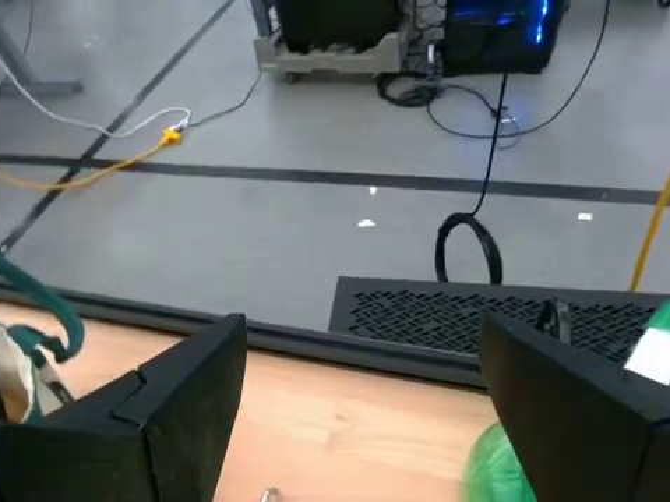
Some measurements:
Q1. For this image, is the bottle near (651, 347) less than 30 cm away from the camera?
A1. yes

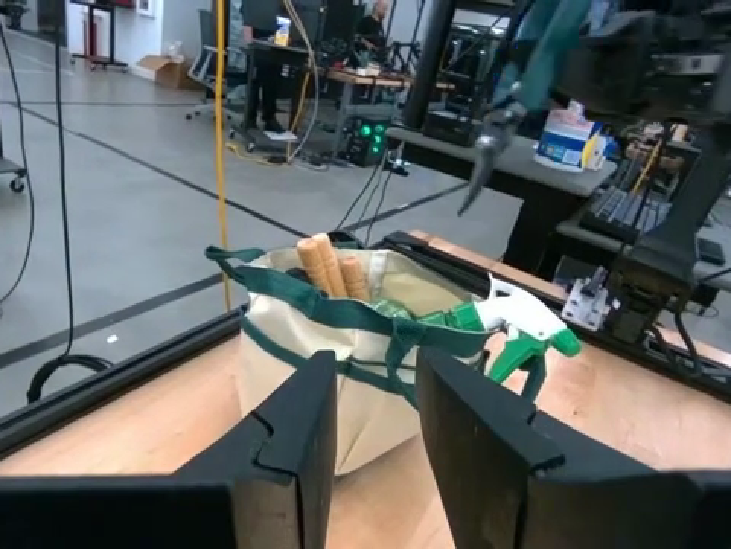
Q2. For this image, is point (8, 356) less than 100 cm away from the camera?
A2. no

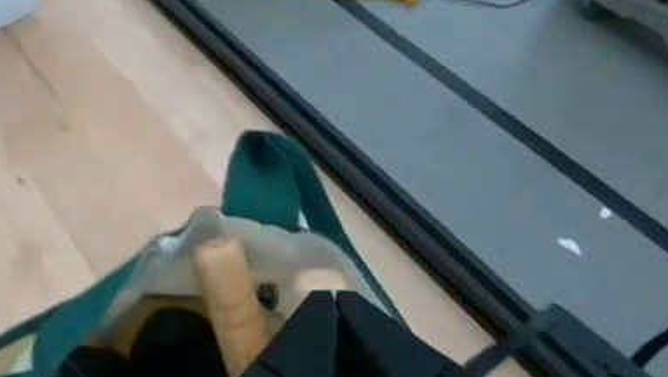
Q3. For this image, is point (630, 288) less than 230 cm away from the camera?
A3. yes

